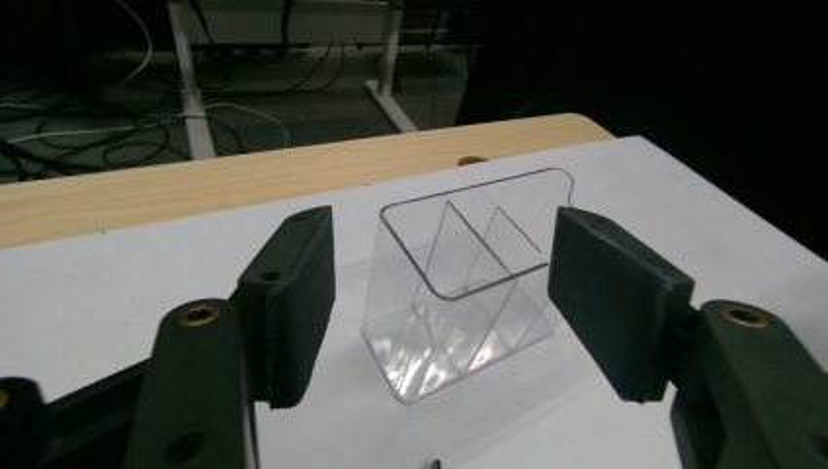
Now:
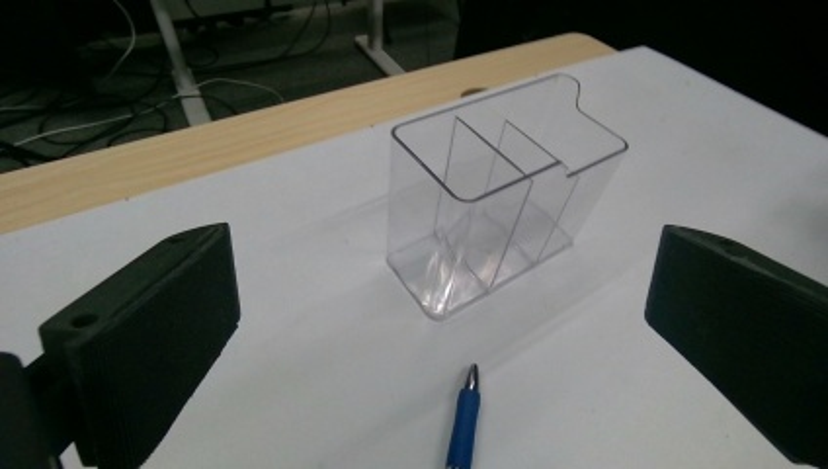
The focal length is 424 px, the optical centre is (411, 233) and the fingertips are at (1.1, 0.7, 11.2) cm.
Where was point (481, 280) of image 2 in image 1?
[456, 364]
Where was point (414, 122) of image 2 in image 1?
[405, 203]
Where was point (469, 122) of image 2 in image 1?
[460, 207]
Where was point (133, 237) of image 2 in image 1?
[98, 276]
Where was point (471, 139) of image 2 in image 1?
[459, 226]
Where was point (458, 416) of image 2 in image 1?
out of view
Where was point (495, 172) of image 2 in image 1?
[477, 264]
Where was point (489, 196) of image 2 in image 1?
[469, 295]
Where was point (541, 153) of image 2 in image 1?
[527, 244]
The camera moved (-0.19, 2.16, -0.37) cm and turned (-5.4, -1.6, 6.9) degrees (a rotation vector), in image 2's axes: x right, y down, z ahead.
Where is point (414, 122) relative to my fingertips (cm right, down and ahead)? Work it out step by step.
Match in image 1: (405, 203)
Lens distortion: small
Without the rotation = (405, 203) rotated by (5.4, 1.6, -6.9) degrees = (411, 163)
Parallax in y = 163 − 122 = 41 px
Pixels from centre = 163 − 233 = -70 px
Depth = (focal length × move down − pixels from centre × move ahead) ÷ parallax = (424 × 2.16 − (-70) × (-0.37)) ÷ 41 = (915.84 − 25.9) ÷ 41 = 889.94 ÷ 41 = 21.7 cm
Right of the camera = (x − centre x) × depth ÷ focal length = (414 − 411) × 21.7 ÷ 424 = 0.2 cm
Down from the camera = (y − centre y) × depth ÷ focal length = (122 − 233) × 21.7 ÷ 424 = -5.7 cm
From the fingertips = (right, down, depth) − fingertips = (0.2, -5.7, 21.7) − (1.1, 0.7, 11.2) = (-0.9, -6.4, 10.5) cm
Would closing now pinch that exact spot? no
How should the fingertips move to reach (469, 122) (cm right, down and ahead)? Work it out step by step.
Match in image 1: (460, 207)
Lens distortion: small
Without the rotation = (460, 207) rotated by (5.4, 1.6, -6.9) degrees = (467, 160)
Parallax in y = 160 − 122 = 38 px
Pixels from centre = 160 − 233 = -73 px
Depth = (focal length × move down − pixels from centre × move ahead) ÷ parallax = (424 × 2.16 − (-73) × (-0.37)) ÷ 38 = (915.84 − 27.01) ÷ 38 = 888.83 ÷ 38 = 23.4 cm
Right of the camera = (x − centre x) × depth ÷ focal length = (469 − 411) × 23.4 ÷ 424 = 3.2 cm
Down from the camera = (y − centre y) × depth ÷ focal length = (122 − 233) × 23.4 ÷ 424 = -6.1 cm
From the fingertips = (right, down, depth) − fingertips = (3.2, -6.1, 23.4) − (1.1, 0.7, 11.2) = (2.1, -6.8, 12.2) cm
Would closing now pinch that exact spot? no
